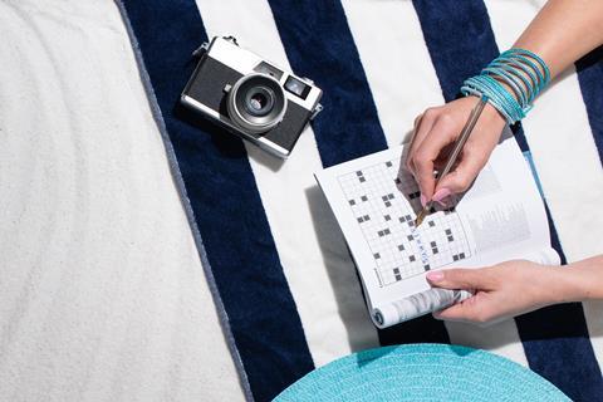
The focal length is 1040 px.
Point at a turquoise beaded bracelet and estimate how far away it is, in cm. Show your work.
Position in the image: (515, 78)
Endpoints: (465, 94), (548, 68)
Span in the image = sqrt((548 - 465)^2 + (94 - 68)^2) = 87 px
Real span: about 8.0 cm
Distance = focal length * real span / span in the image = 1040 * 8.0 / 87 = 95.6 cm
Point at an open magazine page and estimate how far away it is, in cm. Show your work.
Position in the image: (440, 234)
Endpoints: (347, 236), (543, 214)
Span in the image = sqrt((543 - 347)^2 + (236 - 214)^2) = 197 px
Real span: about 18.2 cm
Distance = focal length * real span / span in the image = 1040 * 18.2 / 197 = 96.1 cm
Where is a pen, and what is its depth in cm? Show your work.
Position in the image: (455, 152)
Endpoints: (416, 226), (485, 97)
Span in the image = sqrt((485 - 416)^2 + (226 - 97)^2) = 146 px
Real span: about 12.7 cm
Distance = focal length * real span / span in the image = 1040 * 12.7 / 146 = 90.5 cm
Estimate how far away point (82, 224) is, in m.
0.980
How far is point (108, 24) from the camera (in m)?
0.997
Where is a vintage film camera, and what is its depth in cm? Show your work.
Position in the image: (251, 96)
Endpoints: (197, 67), (305, 124)
Span in the image = sqrt((305 - 197)^2 + (124 - 67)^2) = 122 px
Real span: about 11.5 cm
Distance = focal length * real span / span in the image = 1040 * 11.5 / 122 = 98.0 cm
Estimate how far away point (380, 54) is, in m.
1.027
